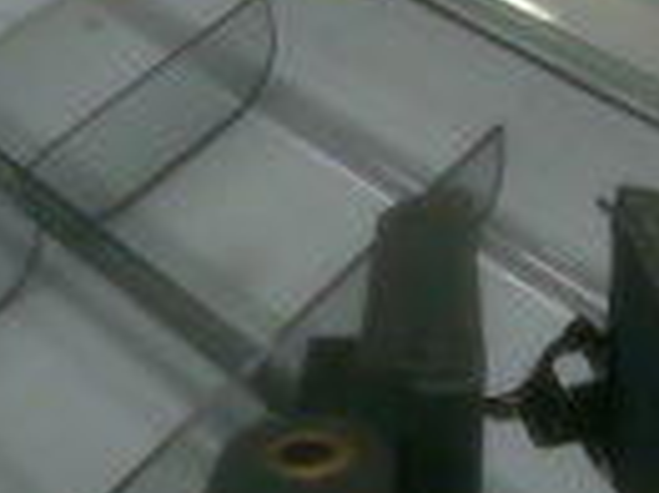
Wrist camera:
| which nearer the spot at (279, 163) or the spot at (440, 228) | spot at (440, 228) |
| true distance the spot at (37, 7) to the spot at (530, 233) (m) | 0.13 |
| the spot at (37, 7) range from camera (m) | 0.26 |
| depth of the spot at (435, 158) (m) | 0.22 |
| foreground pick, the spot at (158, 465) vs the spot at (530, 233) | spot at (158, 465) |
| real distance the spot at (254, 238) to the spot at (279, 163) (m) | 0.02 |
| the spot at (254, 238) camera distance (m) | 0.21 |
